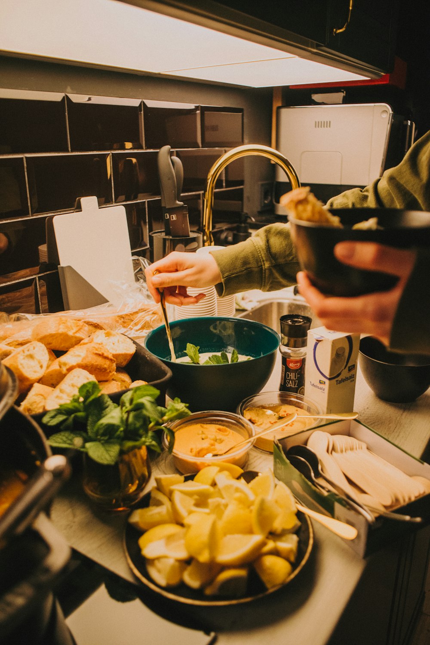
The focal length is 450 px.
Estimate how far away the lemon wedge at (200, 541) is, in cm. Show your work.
Endpoints: (202, 512), (202, 562)
Actual size ≈ 6.4 cm
Size in the image = 562 − 512 = 50 px
Distance = focal length × actual size ÷ size in the image = 450 × 6.4 ÷ 50 = 57.6 cm
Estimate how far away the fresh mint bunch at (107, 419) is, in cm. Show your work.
Endpoints: (53, 409), (187, 415)
Actual size ≈ 20.6 cm
Size in the image = √((187 − 53)² + (415 − 409)²) = 134 px
Distance = focal length × actual size ÷ size in the image = 450 × 20.6 ÷ 134 = 69.2 cm
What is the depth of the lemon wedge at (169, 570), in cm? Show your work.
Endpoints: (146, 565), (187, 565)
Actual size ≈ 5.3 cm
Size in the image = 187 − 146 = 41 px
Distance = focal length × actual size ÷ size in the image = 450 × 5.3 ÷ 41 = 58.2 cm
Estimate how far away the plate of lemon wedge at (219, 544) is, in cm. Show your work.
Endpoints: (125, 534), (313, 534)
Actual size ≈ 25.4 cm
Size in the image = 313 − 125 = 188 px
Distance = focal length × actual size ÷ size in the image = 450 × 25.4 ÷ 188 = 60.8 cm
